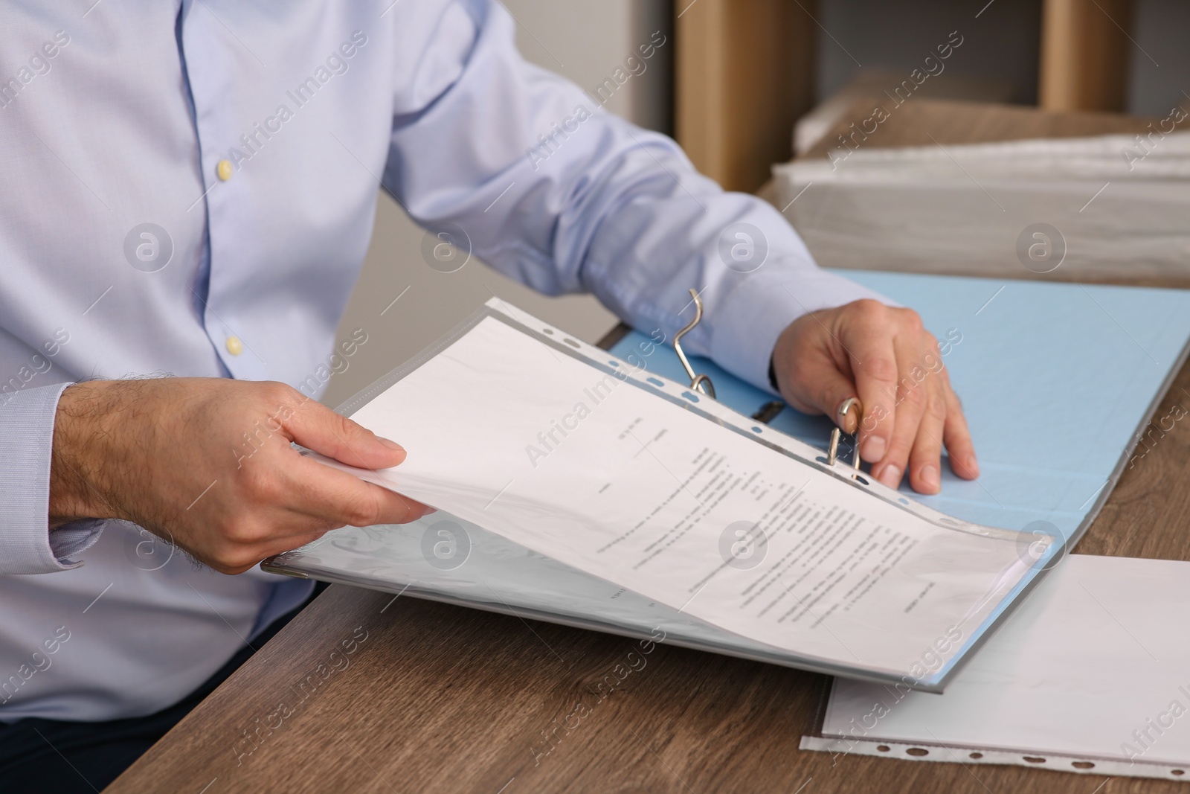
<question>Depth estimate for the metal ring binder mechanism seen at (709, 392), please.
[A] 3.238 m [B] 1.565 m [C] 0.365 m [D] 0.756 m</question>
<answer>[D] 0.756 m</answer>
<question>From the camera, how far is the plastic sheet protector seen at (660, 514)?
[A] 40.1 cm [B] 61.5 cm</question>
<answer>[B] 61.5 cm</answer>
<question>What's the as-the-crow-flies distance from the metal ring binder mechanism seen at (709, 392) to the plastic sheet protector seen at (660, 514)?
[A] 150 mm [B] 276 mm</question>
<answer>[A] 150 mm</answer>
